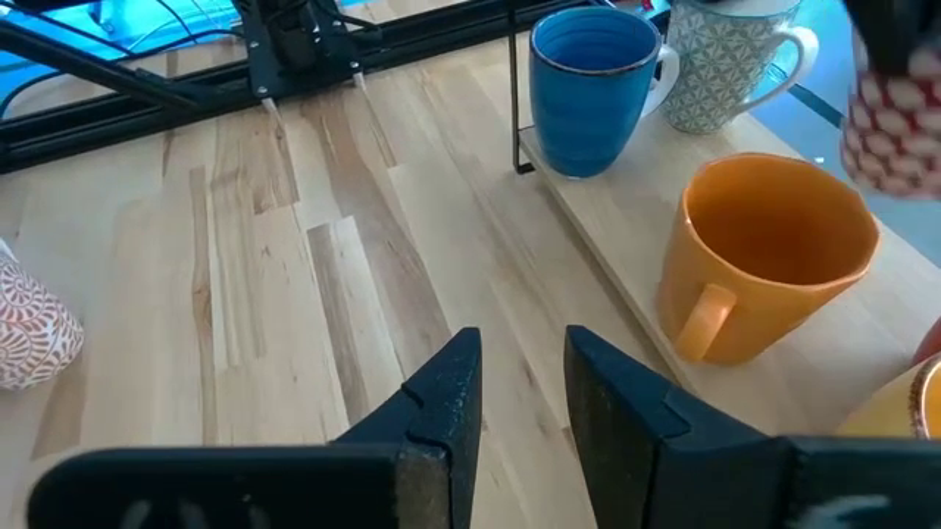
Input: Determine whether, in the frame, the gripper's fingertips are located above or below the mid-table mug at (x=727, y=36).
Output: Below
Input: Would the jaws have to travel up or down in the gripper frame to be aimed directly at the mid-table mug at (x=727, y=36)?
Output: Up
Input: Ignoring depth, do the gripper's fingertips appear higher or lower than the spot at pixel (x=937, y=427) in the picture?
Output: Higher
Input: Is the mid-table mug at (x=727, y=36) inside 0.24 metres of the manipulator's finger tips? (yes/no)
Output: No
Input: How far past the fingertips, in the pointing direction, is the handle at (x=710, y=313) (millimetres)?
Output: 99 millimetres
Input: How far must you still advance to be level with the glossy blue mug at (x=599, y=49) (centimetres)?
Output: 29.5 centimetres
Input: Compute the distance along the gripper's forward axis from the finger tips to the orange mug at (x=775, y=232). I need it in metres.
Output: 0.167 metres
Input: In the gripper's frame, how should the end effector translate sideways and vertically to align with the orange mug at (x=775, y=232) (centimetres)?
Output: Right by 16.0 centimetres and down by 2.3 centimetres
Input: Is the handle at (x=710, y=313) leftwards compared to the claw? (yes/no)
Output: No
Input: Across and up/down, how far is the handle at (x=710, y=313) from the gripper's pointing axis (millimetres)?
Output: Right by 95 millimetres and down by 41 millimetres
